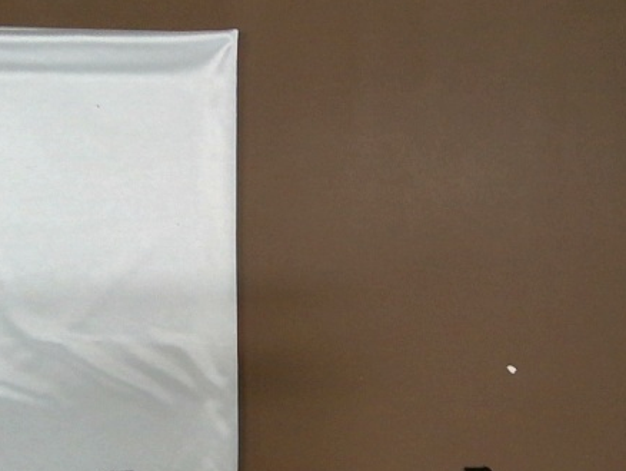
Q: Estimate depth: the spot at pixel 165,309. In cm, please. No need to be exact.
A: 61 centimeters.
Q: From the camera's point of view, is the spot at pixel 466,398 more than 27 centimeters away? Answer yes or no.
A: Yes.
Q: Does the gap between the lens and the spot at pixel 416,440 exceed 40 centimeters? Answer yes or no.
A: Yes.
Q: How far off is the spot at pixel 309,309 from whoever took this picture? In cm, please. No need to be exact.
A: 60 centimeters.
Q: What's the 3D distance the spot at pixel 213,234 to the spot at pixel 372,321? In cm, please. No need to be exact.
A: 20 centimeters.
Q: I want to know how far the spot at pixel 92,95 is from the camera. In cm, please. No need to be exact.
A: 61 centimeters.
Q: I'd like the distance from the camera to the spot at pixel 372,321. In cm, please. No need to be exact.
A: 60 centimeters.
